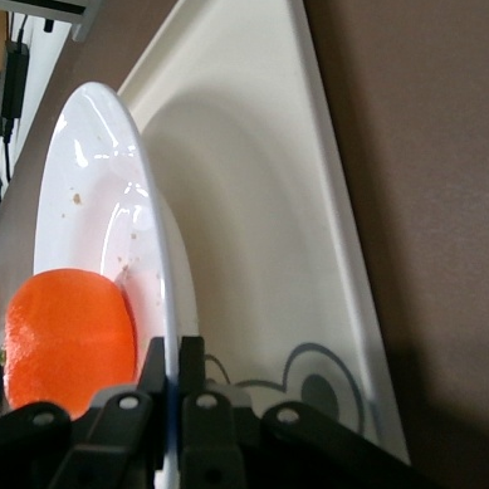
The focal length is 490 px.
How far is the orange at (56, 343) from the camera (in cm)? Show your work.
Real span ≈ 5.6 cm
Opposite edges: (5, 343), (133, 343)
Apparent span = 133 − 5 = 128 px
Depth = focal length × real span ÷ apparent span = 490 × 5.6 ÷ 128 = 21.4 cm
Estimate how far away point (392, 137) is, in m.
0.136
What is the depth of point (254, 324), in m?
0.184
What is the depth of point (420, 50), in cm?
12.9
